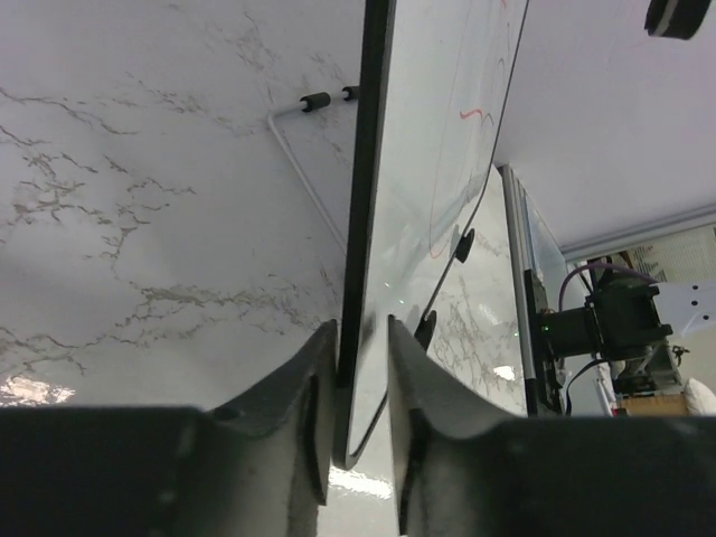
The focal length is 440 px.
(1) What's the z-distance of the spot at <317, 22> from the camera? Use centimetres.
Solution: 33.9 cm
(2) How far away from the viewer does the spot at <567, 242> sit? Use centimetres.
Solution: 93.6 cm
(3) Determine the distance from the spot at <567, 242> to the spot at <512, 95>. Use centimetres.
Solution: 40.5 cm
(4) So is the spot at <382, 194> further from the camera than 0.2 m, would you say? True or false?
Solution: false
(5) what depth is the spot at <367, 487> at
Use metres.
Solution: 0.245 m
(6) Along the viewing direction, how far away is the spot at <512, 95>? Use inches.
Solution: 25.9 in
